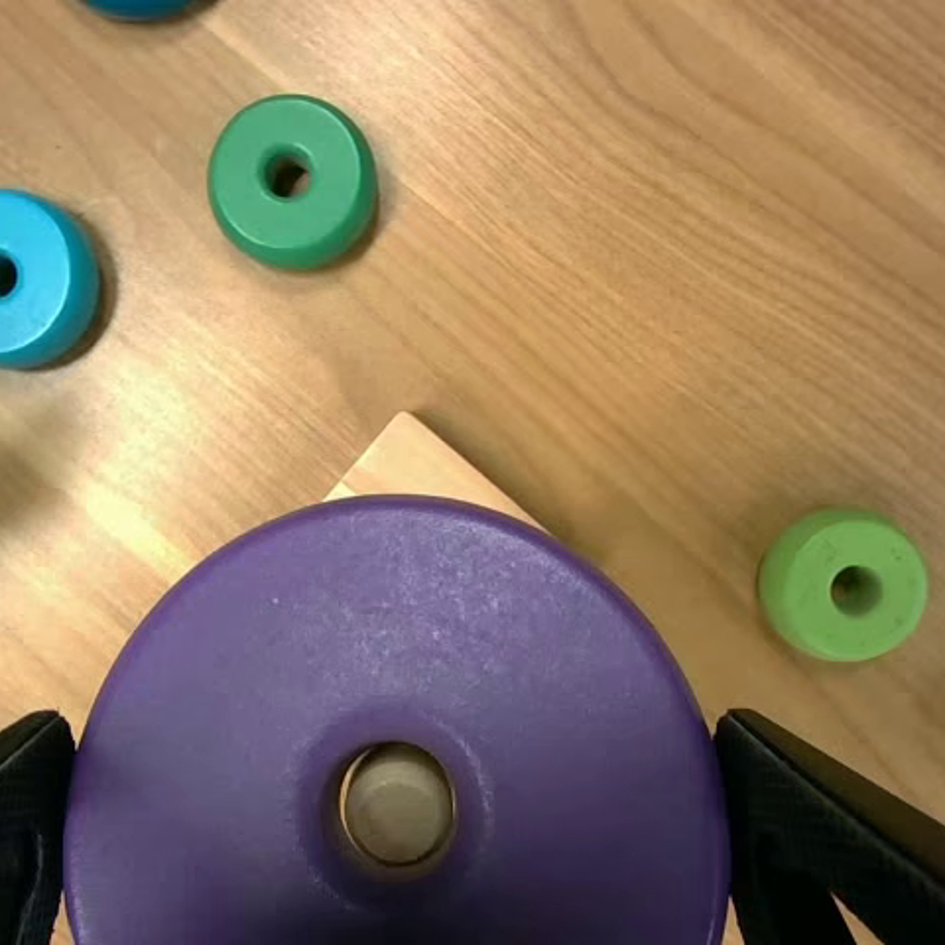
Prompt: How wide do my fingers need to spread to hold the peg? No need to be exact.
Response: ~13 millimeters

